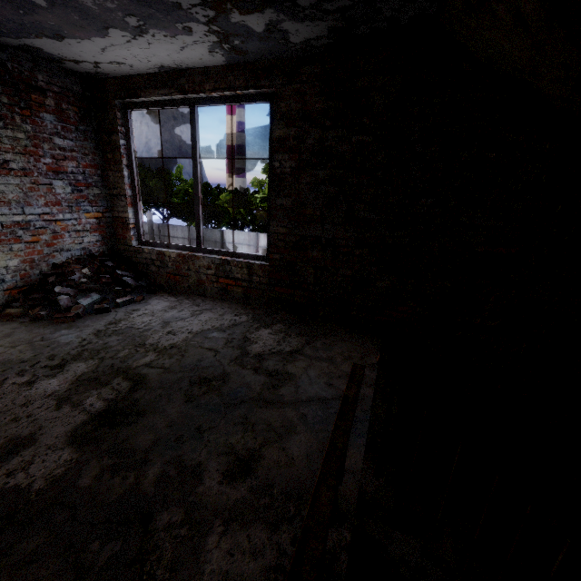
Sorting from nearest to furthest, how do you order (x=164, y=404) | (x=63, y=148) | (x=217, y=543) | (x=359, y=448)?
(x=217, y=543)
(x=359, y=448)
(x=164, y=404)
(x=63, y=148)

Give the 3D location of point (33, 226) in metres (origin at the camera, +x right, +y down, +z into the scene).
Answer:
(-3.53, -0.88, 3.98)

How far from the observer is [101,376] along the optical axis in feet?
8.82

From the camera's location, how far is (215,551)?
1.42 metres

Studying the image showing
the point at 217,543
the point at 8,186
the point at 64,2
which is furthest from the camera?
the point at 8,186

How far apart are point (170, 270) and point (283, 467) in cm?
391

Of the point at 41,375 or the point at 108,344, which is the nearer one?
the point at 41,375

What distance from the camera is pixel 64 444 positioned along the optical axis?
1.97 m

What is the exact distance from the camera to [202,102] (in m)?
4.03

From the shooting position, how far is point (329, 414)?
93.0 inches

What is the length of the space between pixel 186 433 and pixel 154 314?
93.3 inches

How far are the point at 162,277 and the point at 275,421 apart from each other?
145 inches

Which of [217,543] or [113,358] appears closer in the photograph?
[217,543]

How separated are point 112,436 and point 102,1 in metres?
3.61

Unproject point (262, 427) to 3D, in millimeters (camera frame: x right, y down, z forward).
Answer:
(-209, 1033, 2197)

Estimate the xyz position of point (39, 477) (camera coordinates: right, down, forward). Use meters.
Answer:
(-1.50, 1.12, 1.74)

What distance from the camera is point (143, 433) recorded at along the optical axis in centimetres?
209

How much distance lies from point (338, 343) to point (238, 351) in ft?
3.91

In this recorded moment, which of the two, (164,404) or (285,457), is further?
(164,404)

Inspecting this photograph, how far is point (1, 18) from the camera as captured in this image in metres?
2.89

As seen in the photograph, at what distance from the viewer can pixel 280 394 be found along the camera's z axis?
8.43 ft

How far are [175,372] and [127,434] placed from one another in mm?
764

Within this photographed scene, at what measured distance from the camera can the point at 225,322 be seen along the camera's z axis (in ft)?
12.9
